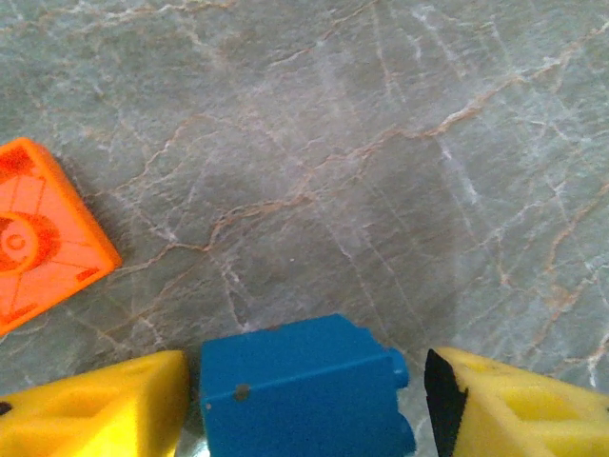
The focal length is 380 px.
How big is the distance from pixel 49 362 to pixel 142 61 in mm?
76

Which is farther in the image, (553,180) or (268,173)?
(553,180)

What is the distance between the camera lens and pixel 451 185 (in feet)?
0.372

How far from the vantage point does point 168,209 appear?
0.094 m

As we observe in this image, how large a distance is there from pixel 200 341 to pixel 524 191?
10.9cm

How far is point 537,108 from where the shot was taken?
0.395ft

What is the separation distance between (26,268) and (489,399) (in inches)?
3.66

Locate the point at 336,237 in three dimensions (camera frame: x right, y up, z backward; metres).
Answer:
(0.010, -0.002, -0.105)

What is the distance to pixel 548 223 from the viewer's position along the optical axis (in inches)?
4.84

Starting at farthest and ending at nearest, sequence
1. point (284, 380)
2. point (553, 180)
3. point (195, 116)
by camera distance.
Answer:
point (553, 180), point (195, 116), point (284, 380)

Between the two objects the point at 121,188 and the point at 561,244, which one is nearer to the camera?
the point at 121,188

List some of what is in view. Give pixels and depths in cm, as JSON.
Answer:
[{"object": "blue lego", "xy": [300, 386], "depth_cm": 7.2}]

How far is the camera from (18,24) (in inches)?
3.33

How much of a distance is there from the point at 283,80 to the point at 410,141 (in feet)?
0.134

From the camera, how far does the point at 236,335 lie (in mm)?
98

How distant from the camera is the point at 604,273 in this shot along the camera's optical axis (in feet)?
0.425

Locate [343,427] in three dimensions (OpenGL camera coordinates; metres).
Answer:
(0.009, -0.039, -0.074)

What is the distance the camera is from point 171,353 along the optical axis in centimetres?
8.7
